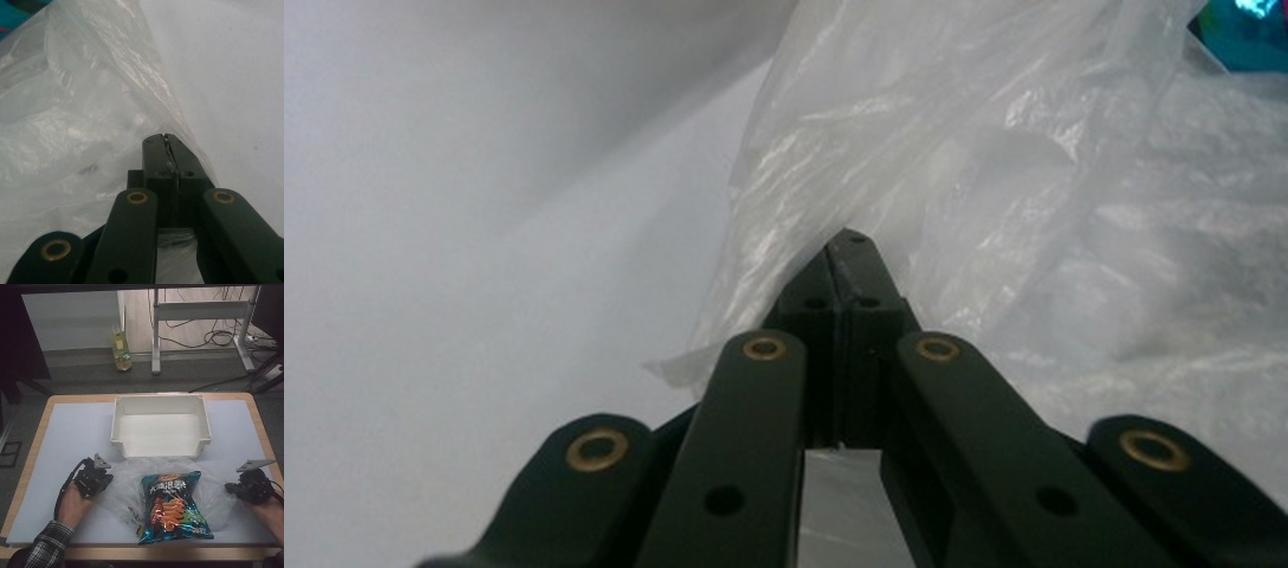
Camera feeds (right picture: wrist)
The distance between the lens and point <384, 265> is 12 cm.
Along the camera's viewing axis, point <1089, 185> is 11 cm out.
The distance from the camera to point <567, 155> is 13 cm.
From the viewpoint of this photo, point <496, 403> is 11 cm away.
By my estimate, point <605, 302> is 12 cm from the camera.
Between point <875, 368> and point <358, 71>, the lens is nearest to point <875, 368>.
The distance separating point <496, 403> and point <358, 71> is roughly 10 cm.
